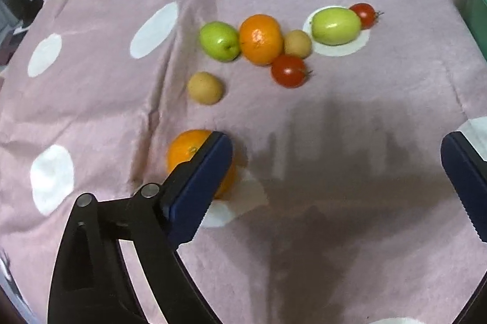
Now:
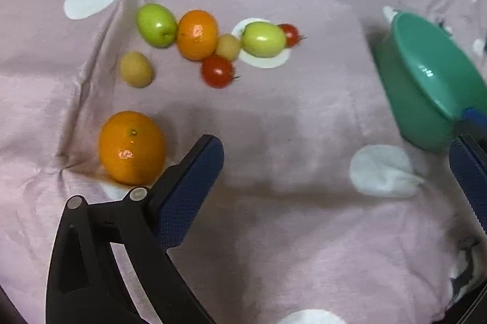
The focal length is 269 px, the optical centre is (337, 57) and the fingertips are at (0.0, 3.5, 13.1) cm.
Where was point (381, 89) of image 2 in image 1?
[477, 51]
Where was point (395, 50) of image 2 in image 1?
[483, 4]
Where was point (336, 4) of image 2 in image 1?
out of view
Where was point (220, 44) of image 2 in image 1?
[286, 42]
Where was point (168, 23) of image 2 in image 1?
[229, 36]
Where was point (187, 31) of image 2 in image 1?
[247, 39]
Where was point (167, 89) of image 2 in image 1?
[241, 100]
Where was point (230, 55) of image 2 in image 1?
[300, 51]
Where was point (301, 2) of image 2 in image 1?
out of view
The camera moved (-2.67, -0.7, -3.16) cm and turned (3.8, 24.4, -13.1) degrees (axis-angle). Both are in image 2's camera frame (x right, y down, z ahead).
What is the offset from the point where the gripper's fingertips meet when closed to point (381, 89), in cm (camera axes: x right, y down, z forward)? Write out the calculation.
Match in image 1: (477, 51)
Lens distortion: too large to triangulate
Estimated depth ~ 29.3 cm
Right of the camera ~ 4.9 cm
Down from the camera ~ 3.6 cm
From the fingertips = (right, down, depth) - fingertips = (4.9, 3.6, 29.3) - (0.0, 3.5, 13.1) = (4.9, 0.1, 16.2) cm
Between the fingers? no
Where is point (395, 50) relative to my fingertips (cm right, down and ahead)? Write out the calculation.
Match in image 1: (483, 4)
Lens distortion: too large to triangulate
Estimated depth ~ 28.8 cm
Right of the camera ~ 6.4 cm
Down from the camera ~ -0.8 cm
From the fingertips = (right, down, depth) - fingertips = (6.4, -0.8, 28.8) - (0.0, 3.5, 13.1) = (6.4, -4.3, 15.7) cm
Between the fingers? no
